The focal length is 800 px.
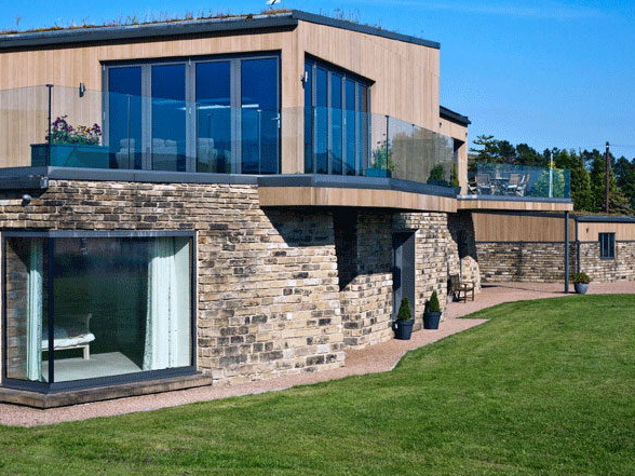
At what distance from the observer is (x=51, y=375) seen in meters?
13.7

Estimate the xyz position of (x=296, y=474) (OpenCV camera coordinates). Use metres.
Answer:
(-0.25, 2.79, 9.52)

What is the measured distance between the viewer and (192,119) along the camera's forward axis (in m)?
15.5

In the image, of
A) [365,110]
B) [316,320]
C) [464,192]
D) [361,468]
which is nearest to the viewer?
[361,468]

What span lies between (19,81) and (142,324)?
8055mm

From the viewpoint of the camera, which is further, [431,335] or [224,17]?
[431,335]

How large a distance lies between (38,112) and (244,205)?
13.6 feet

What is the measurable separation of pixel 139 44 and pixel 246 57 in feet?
8.65

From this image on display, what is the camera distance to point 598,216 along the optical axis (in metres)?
39.1

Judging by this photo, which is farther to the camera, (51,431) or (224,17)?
(224,17)

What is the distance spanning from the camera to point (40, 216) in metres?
13.7

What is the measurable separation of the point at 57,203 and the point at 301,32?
22.2 feet

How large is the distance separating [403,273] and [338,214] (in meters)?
4.83

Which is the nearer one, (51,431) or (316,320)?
(51,431)

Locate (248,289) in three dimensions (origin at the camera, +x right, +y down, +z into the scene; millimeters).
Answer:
(-1331, 1006, 15640)

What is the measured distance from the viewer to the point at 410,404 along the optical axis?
13372 millimetres

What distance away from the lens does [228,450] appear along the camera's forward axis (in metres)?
10.4

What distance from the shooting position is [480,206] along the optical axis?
1205 inches

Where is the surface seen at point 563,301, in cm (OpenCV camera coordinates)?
(931, 241, 3047)

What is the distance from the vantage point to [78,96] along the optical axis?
14302mm

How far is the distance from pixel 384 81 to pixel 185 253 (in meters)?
9.31

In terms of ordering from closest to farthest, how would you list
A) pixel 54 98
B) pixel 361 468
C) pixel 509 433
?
pixel 361 468 < pixel 509 433 < pixel 54 98

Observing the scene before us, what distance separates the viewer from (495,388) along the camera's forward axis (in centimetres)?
1490
